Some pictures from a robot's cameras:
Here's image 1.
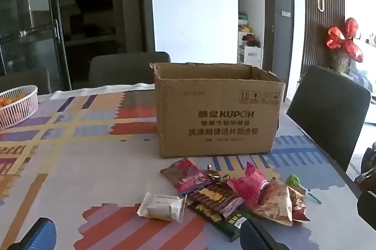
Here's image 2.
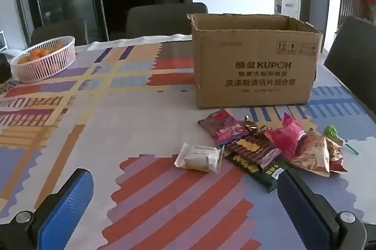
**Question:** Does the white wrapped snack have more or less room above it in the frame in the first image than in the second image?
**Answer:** more

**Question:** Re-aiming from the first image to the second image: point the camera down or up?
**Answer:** down

